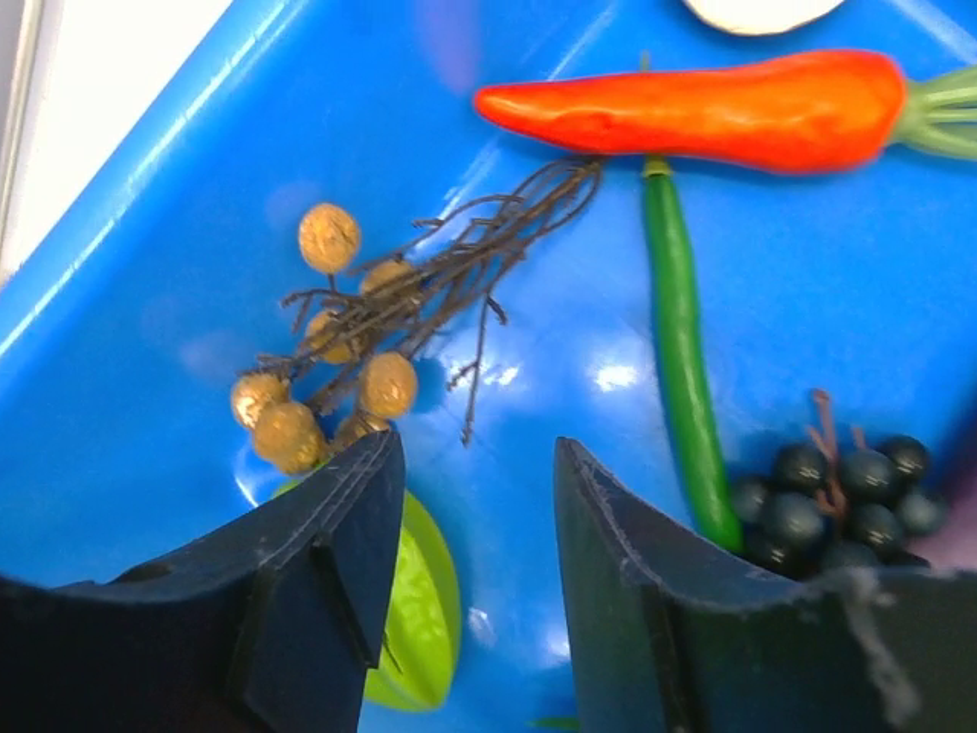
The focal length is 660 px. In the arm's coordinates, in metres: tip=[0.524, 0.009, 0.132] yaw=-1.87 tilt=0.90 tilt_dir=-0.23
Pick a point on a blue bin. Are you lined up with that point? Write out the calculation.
Blue bin: at (61, 458)
Going straight down, the gripper lands at: (515, 418)
Error right in the image ≈ -0.124 m
Error up in the image ≈ -0.007 m
Image right, in the arm's axes = (cos(yaw), sin(yaw)) = (cos(-1.87), sin(-1.87)) = (-0.295, -0.956)
Image up, in the arm's axes = (-sin(yaw), cos(yaw)) = (0.956, -0.295)
Move = error right * image right + error up * image up = -0.124 * (-0.295, -0.956) + (-0.007) * (0.956, -0.295) = (0.030, 0.121) m
Target = tip + move = (0.524, 0.009) + (0.030, 0.121) = (0.554, 0.130) m
Distance to move = sqrt(0.030^2 + 0.121^2) = 0.125 m
Lined up (within 0.02 m)? 0.125 >= 0.02, so no
